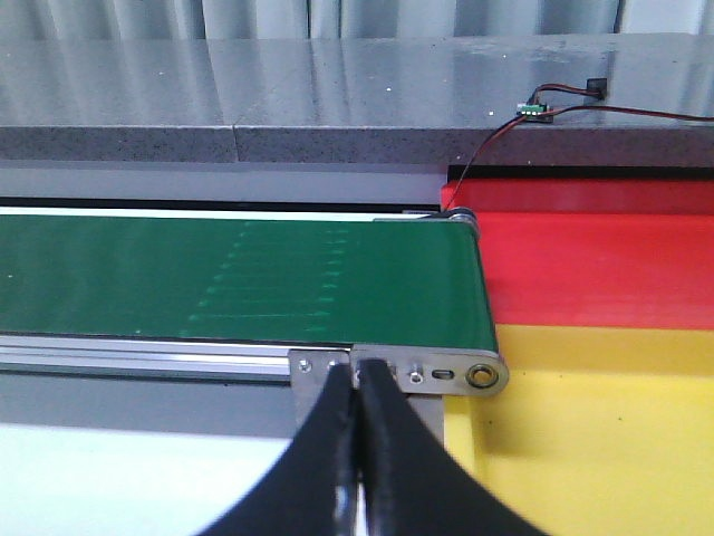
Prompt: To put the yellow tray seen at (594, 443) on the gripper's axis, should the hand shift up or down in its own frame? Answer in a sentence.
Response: In gripper coordinates, the vertical direction toward the yellow tray seen at (594, 443) is down.

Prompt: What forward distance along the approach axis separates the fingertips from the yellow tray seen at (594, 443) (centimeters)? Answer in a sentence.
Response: The forward distance from the fingertips along the gripper's axis to the yellow tray seen at (594, 443) is 15.9 cm.

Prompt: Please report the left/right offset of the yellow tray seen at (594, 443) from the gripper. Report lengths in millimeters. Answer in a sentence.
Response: The off-center distance of the yellow tray seen at (594, 443) from the gripper centerline is 132 mm right.

